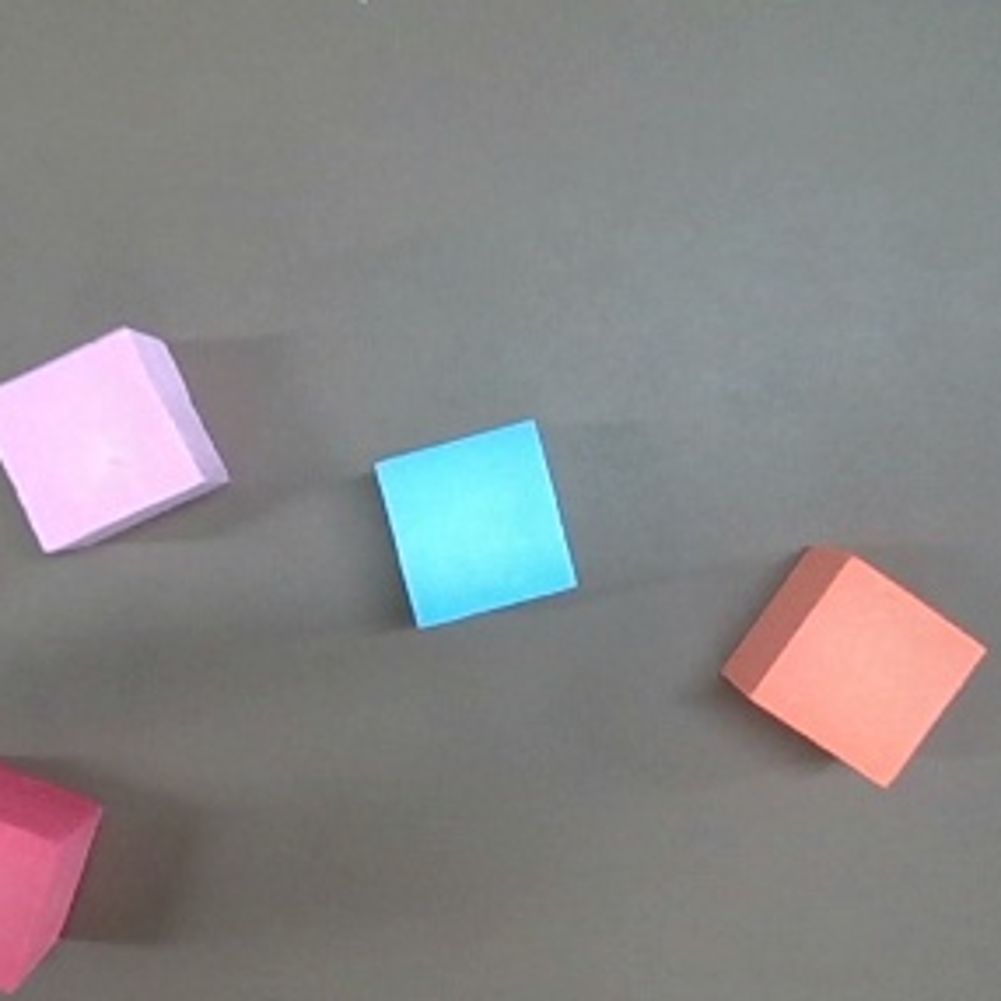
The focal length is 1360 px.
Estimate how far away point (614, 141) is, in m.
0.509
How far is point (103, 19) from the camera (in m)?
0.510
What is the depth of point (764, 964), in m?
0.546
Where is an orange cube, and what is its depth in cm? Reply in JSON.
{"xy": [855, 666], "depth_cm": 47.1}
